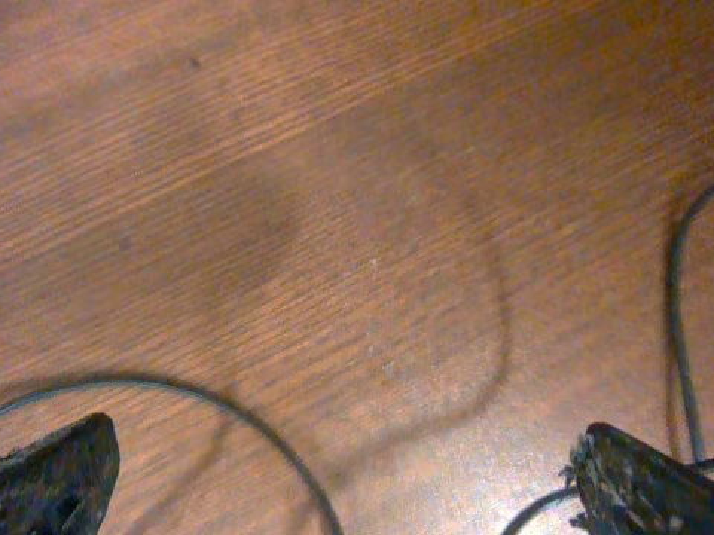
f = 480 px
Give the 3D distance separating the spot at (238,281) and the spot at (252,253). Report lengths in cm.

Close to 1.2 centimetres.

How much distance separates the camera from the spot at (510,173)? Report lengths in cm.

The spot at (510,173) sits about 20.0 centimetres away.

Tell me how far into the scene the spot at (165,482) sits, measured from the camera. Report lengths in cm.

About 17.0 centimetres from the camera.

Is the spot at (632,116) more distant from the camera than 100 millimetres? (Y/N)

Y

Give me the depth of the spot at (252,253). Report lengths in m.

It's roughly 0.184 metres from the lens.

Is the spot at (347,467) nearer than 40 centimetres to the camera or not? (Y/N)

Y

